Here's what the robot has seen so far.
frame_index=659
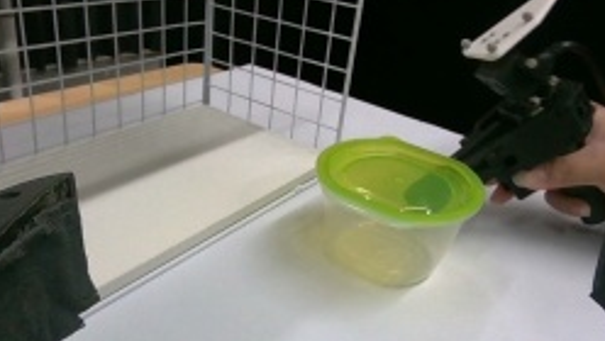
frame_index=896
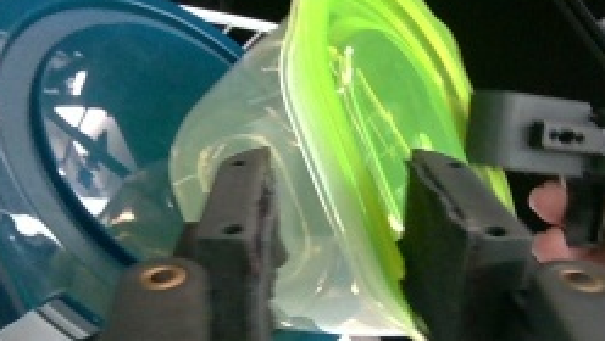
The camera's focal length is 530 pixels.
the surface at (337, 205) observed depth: 11.4 centimeters
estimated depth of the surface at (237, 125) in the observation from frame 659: 49.1 centimeters
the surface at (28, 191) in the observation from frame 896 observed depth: 13.8 centimeters
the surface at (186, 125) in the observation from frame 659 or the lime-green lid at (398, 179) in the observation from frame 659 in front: the lime-green lid at (398, 179) in the observation from frame 659
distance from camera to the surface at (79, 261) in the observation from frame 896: 13.4 centimeters
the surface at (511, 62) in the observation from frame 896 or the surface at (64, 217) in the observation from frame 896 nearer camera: the surface at (64, 217) in the observation from frame 896
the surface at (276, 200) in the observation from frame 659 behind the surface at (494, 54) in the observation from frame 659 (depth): 5.3 centimeters
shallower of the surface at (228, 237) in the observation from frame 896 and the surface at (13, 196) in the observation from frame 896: the surface at (228, 237) in the observation from frame 896
